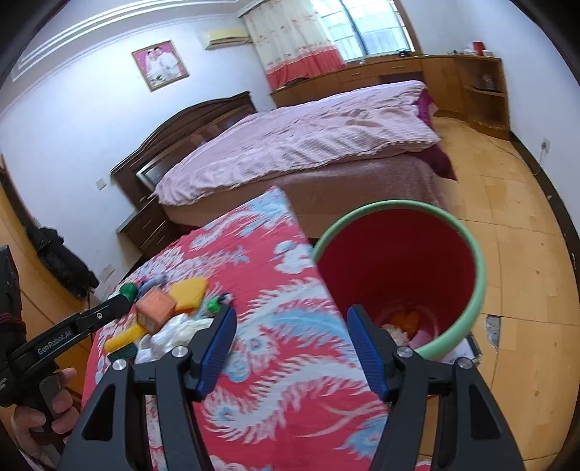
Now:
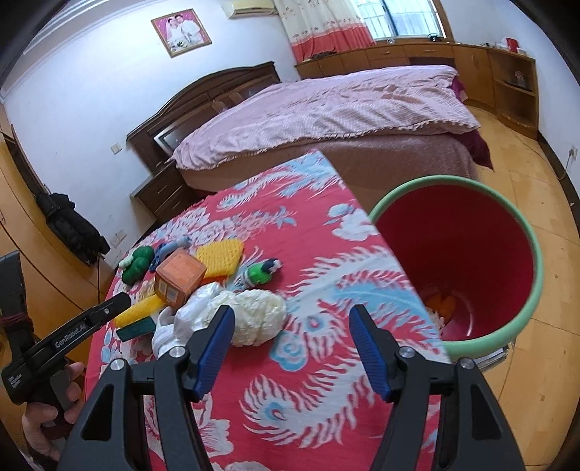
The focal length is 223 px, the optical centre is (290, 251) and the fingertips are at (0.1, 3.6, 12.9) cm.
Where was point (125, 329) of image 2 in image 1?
[114, 354]
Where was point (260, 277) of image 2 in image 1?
[215, 308]
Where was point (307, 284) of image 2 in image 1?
[252, 313]
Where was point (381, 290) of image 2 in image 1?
[309, 315]
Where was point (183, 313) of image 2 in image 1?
[157, 338]
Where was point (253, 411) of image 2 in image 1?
[211, 414]
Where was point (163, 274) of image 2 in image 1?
[141, 308]
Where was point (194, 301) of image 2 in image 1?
[166, 329]
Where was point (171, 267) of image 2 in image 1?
[147, 302]
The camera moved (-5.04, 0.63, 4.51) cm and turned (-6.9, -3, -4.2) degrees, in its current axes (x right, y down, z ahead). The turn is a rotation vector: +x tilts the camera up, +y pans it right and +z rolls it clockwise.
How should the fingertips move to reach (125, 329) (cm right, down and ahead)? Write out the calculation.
Same point in image 1: (114, 354)
Lens distortion: too large to triangulate
Estimated depth ~ 21.1 cm
Right of the camera ~ -20.8 cm
Down from the camera ~ 9.8 cm
From the fingertips = (right, down, depth) - fingertips = (-20.8, 9.8, 21.1) - (0.1, 3.6, 12.9) = (-20.9, 6.2, 8.2) cm
Between the fingers? no
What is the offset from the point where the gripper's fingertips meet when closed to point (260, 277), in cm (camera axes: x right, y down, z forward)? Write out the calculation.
Same point in image 1: (215, 308)
Lens distortion: too large to triangulate
Estimated depth ~ 22.0 cm
Right of the camera = (x - centre x) * depth / focal length = (260 - 290) * 22.0 / 223 = -3.0 cm
Down from the camera = (y - centre y) * depth / focal length = (277 - 251) * 22.0 / 223 = 2.6 cm
From the fingertips = (right, down, depth) - fingertips = (-3.0, 2.6, 22.0) - (0.1, 3.6, 12.9) = (-3.1, -1.0, 9.1) cm
Between the fingers? no
